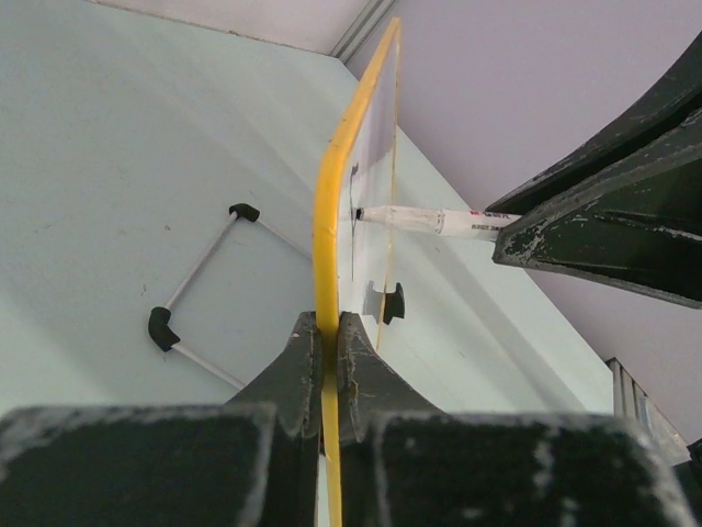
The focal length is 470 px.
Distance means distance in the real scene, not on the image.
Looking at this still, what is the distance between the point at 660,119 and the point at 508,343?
1.460ft

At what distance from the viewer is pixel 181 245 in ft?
1.057

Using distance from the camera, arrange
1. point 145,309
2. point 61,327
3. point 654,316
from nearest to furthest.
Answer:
point 61,327
point 145,309
point 654,316

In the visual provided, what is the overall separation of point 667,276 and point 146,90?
40.5 cm

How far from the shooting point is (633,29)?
673mm

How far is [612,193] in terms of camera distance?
6.24 inches

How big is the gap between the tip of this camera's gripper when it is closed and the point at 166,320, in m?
0.161

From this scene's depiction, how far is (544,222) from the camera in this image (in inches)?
6.39

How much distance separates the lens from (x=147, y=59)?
1.423 ft

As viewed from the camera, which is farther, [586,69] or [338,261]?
[586,69]

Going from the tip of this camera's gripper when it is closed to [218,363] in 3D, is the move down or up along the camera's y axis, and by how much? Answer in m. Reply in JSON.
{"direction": "down", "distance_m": 0.041}

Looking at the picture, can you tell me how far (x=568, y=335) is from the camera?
0.738m

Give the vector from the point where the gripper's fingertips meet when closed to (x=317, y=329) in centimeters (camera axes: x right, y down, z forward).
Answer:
(-0.3, -0.2, -2.7)

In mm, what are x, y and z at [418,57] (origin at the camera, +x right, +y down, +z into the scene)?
(116, -357, 821)

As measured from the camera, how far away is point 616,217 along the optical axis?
0.161 meters

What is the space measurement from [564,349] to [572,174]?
586mm

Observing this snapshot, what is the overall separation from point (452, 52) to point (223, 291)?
654mm

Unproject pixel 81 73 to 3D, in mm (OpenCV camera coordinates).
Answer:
(-212, -150, 363)

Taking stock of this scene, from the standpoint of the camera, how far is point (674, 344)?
768 millimetres

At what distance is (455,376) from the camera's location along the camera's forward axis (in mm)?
450

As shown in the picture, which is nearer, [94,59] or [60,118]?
[60,118]

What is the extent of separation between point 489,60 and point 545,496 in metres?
0.842

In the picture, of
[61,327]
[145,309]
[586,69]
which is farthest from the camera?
[586,69]

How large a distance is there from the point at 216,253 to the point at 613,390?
0.655 metres

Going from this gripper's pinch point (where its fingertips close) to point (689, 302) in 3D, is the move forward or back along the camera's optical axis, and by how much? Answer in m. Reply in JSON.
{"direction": "forward", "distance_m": 0.022}

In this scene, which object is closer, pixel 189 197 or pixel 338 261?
pixel 338 261

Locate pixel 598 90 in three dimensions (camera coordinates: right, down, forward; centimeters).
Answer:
(37.0, -25.9, 71.2)
